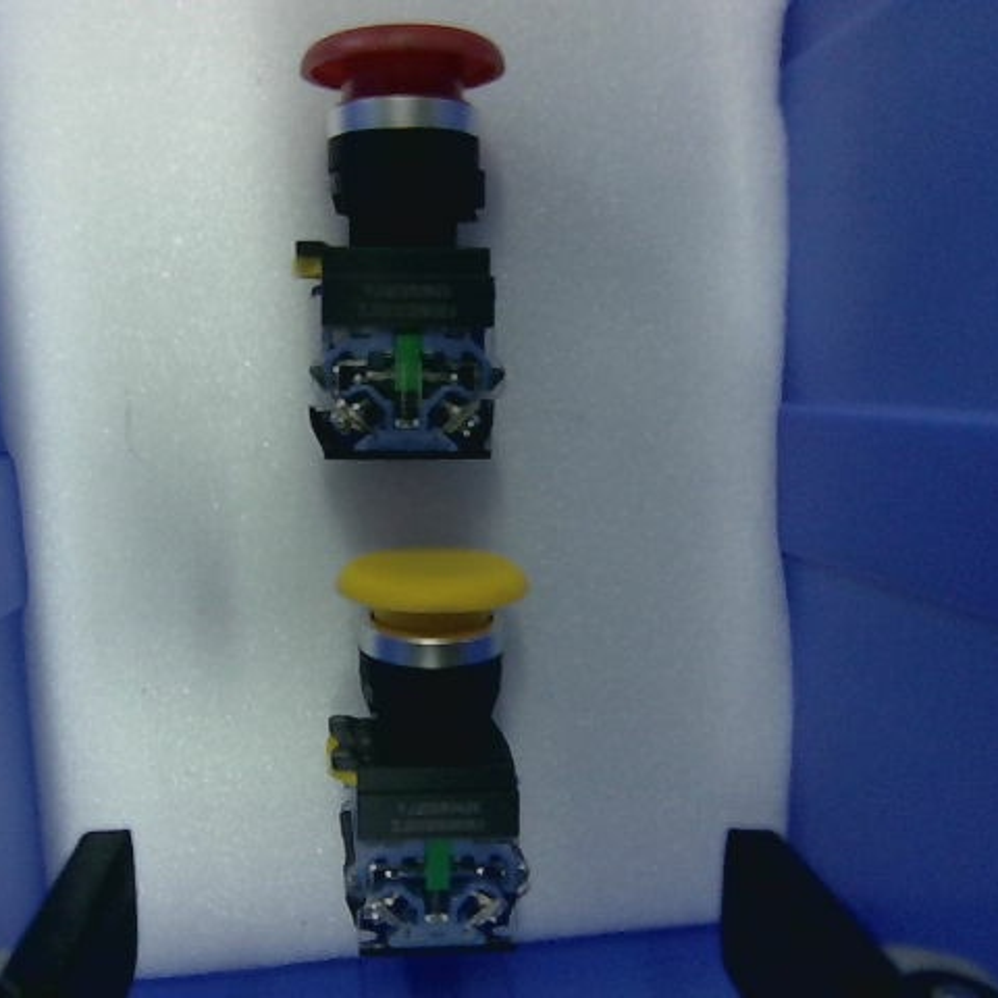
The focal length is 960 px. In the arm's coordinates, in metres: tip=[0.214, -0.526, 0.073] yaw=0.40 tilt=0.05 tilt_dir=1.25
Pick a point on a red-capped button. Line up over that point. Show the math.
Red-capped button: pixel (425, 61)
Going straight down, the gripper lands at: (423, 787)
Error right in the image ≈ 0.003 m
Error up in the image ≈ 0.135 m
Image right, in the arm's axes = (cos(yaw), sin(yaw)) = (cos(0.40), sin(0.40)) = (0.921, 0.389)
Image up, in the arm's axes = (-sin(yaw), cos(yaw)) = (-0.389, 0.921)
Move = error right × image right + error up × image up = 0.003 × (0.921, 0.389) + 0.135 × (-0.389, 0.921) = (-0.050, 0.126) m
New position = tip + move = (0.214, -0.526) + (-0.050, 0.126) = (0.164, -0.400) m
Length of the move = √((-0.050)² + 0.126²) = 0.136 m
Lined up before the move (within 0.02 m)? 0.136 ≥ 0.02, so no
